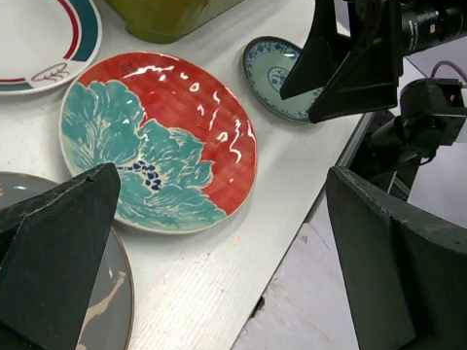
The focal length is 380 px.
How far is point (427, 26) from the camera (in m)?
0.360
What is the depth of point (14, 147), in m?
0.350
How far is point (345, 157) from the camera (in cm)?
55.2
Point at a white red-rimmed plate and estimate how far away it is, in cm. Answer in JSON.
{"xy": [15, 25], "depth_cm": 40.4}
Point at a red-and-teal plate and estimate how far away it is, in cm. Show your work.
Position in the image: (147, 113)
Edge pixels: (88, 68), (231, 214)
Size in the image = √((231 − 88)² + (214 − 68)²) = 204 px
True size ≈ 21.3 cm
Depth = focal length × true size ÷ size in the image = 380 × 21.3 ÷ 204 = 39.7 cm
